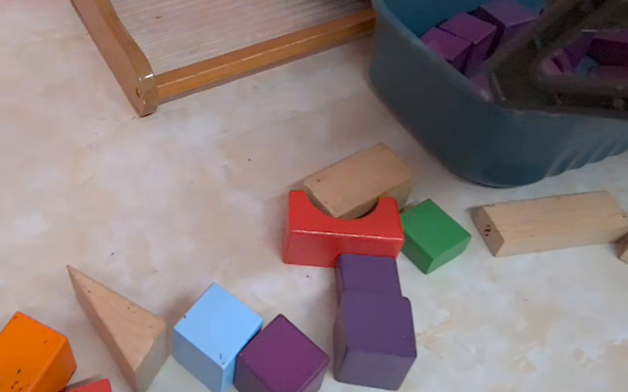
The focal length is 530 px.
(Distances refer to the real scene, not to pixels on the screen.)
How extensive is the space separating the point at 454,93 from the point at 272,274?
0.140 metres

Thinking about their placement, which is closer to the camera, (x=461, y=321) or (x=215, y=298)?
(x=215, y=298)

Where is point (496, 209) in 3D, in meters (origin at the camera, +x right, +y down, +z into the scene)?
(0.096, 0.007, 0.331)

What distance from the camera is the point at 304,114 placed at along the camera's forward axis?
38.6 centimetres

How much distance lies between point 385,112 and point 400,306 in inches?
6.59

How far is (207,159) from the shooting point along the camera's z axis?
343 millimetres

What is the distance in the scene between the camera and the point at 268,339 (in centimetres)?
23.8

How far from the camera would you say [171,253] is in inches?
11.49

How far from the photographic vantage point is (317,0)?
486 millimetres

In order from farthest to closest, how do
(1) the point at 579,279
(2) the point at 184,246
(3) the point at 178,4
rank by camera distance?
(3) the point at 178,4
(1) the point at 579,279
(2) the point at 184,246

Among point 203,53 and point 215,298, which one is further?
point 203,53

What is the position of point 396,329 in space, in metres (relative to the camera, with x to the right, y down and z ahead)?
(0.033, 0.056, 0.256)

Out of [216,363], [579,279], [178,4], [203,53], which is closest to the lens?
[216,363]

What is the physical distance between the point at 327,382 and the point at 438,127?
163 millimetres

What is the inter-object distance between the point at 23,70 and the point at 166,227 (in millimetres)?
191

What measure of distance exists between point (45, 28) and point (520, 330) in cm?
39.7

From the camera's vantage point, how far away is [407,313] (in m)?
0.263

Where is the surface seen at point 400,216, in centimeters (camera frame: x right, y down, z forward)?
(4.3, 1.1, 31.4)

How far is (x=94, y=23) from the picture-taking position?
1.276 feet

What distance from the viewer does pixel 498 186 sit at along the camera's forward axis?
35.6cm

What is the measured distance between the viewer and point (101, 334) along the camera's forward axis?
0.244m

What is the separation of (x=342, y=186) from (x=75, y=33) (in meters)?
0.268

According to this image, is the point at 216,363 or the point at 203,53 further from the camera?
the point at 203,53
